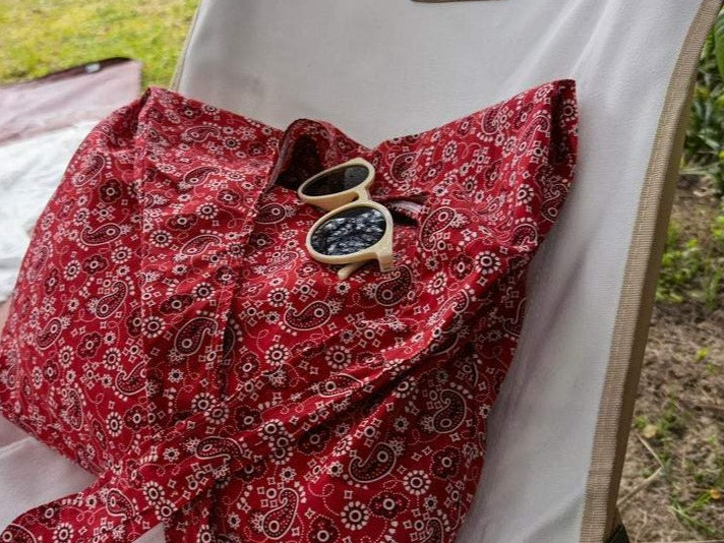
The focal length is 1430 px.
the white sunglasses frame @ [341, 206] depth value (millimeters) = 1488
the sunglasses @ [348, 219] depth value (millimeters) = 1440
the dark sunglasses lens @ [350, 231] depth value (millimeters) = 1423
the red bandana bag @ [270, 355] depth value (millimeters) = 1365
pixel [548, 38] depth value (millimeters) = 1557
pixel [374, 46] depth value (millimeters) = 1753
